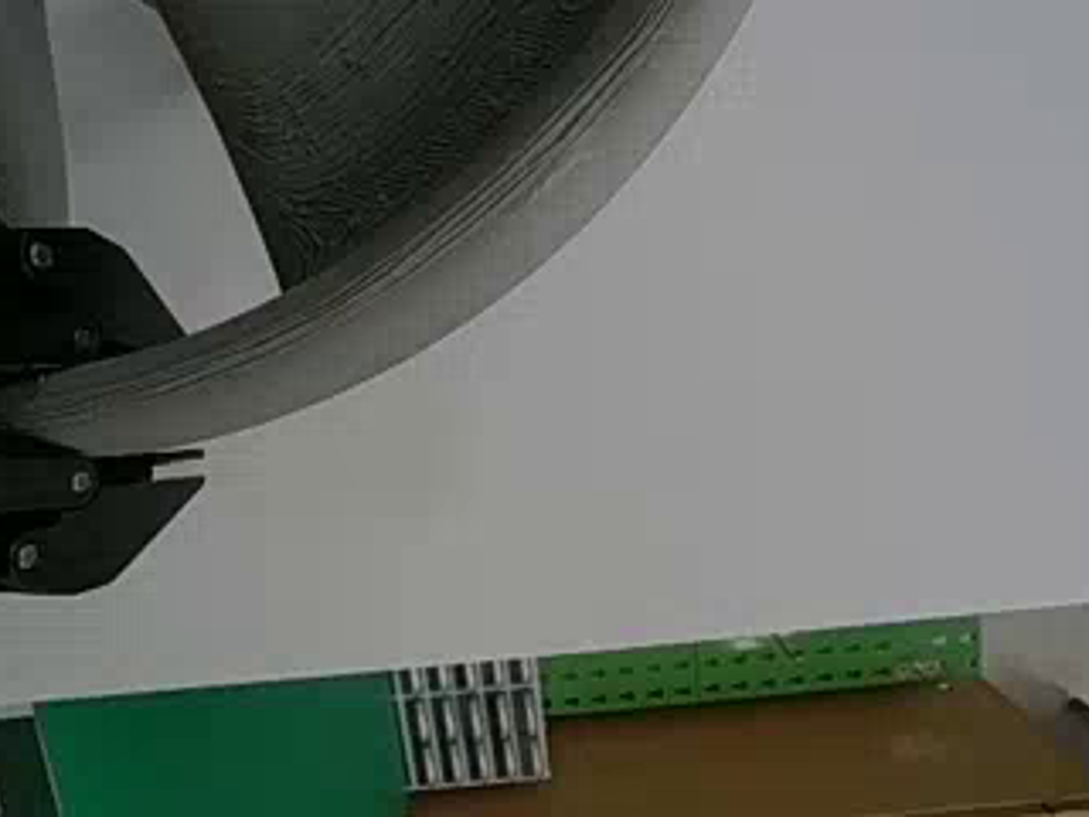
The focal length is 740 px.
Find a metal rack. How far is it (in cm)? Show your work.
Pixel: (474, 723)
Edges: (404, 732), (542, 717)
Span in the image = √((542 - 404)² + (732 - 717)²) = 139 px
Real span ≈ 21.8 cm
Depth = focal length × real span / span in the image = 740 × 21.8 / 139 = 116.1 cm
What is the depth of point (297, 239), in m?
0.123
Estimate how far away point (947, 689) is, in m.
1.266
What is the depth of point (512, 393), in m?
0.313
